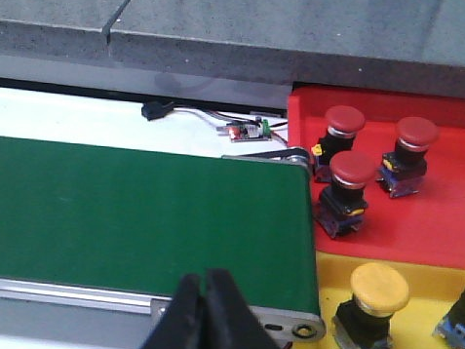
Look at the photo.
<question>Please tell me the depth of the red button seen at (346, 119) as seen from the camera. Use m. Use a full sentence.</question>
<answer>Looking through the camera, the red button seen at (346, 119) is about 0.453 m away.</answer>
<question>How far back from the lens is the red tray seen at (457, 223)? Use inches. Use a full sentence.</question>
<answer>The red tray seen at (457, 223) has a depth from the camera of 18.1 in.</answer>
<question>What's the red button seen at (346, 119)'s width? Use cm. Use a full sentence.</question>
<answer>From the image, the width of the red button seen at (346, 119) is estimated at 3.6 cm.</answer>
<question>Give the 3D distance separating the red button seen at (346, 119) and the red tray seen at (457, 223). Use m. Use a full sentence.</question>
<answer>From the red button seen at (346, 119) to the red tray seen at (457, 223) it is 0.145 m.</answer>
